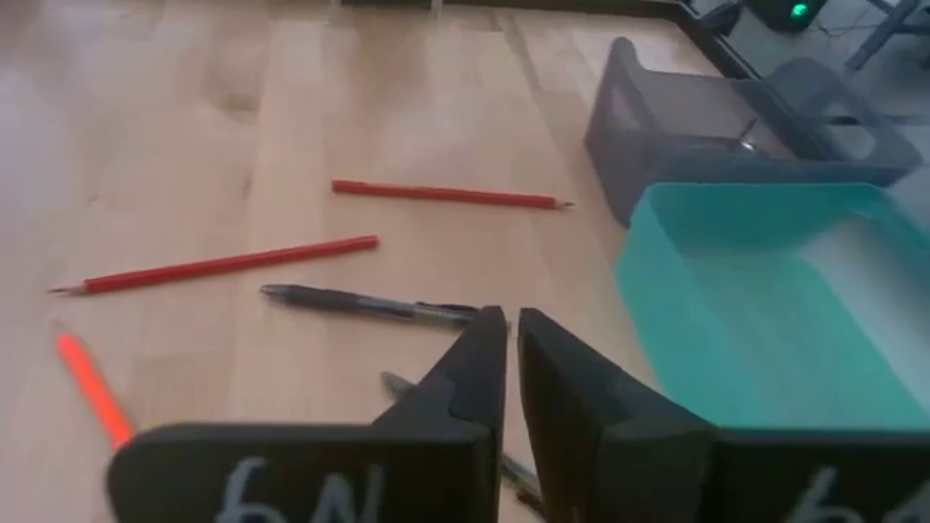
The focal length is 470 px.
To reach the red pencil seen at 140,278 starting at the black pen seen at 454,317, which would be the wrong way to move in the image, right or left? Right
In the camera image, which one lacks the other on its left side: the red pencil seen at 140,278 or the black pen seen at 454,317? The red pencil
